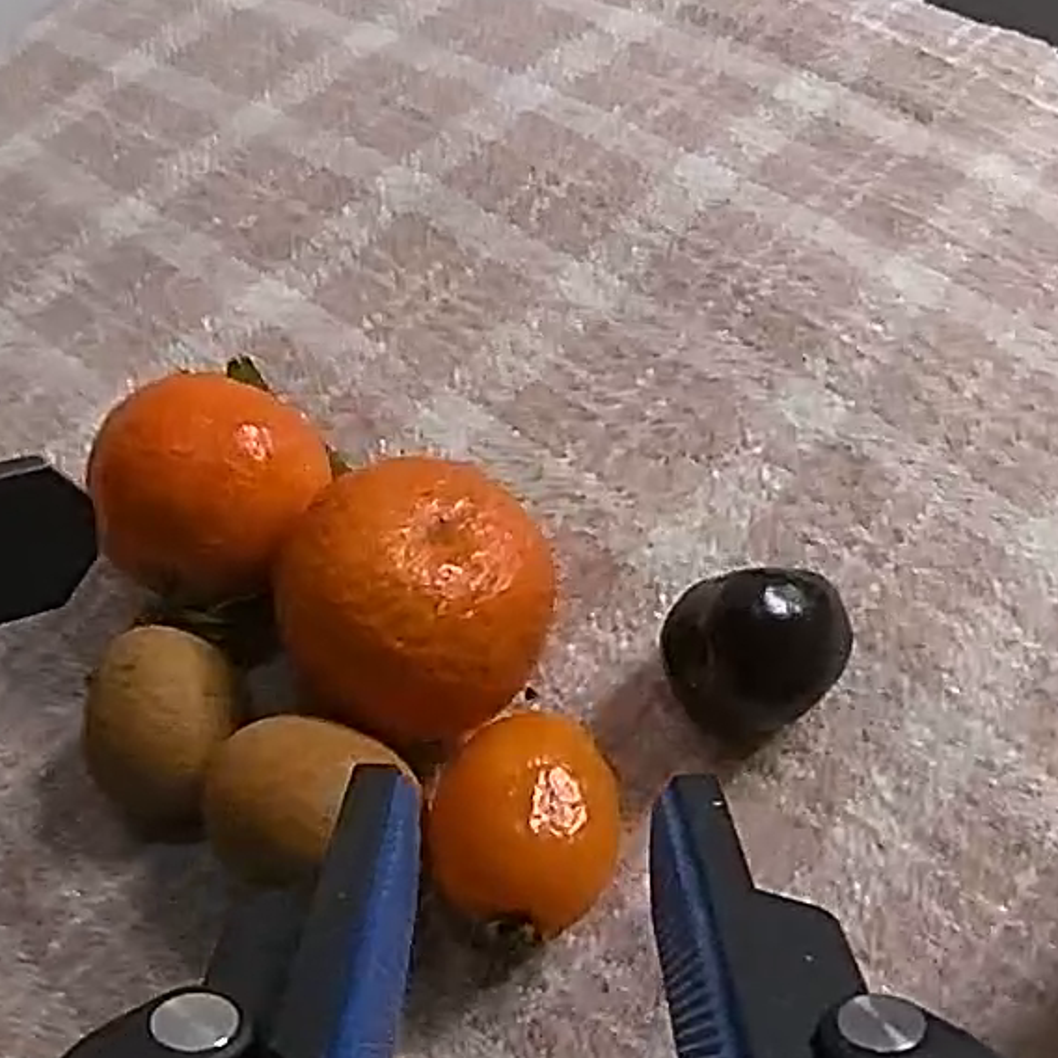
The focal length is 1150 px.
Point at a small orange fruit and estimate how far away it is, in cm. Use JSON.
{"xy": [207, 470], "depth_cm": 15.9}
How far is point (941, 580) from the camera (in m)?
0.171
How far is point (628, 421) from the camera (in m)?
0.194
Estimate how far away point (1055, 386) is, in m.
0.189
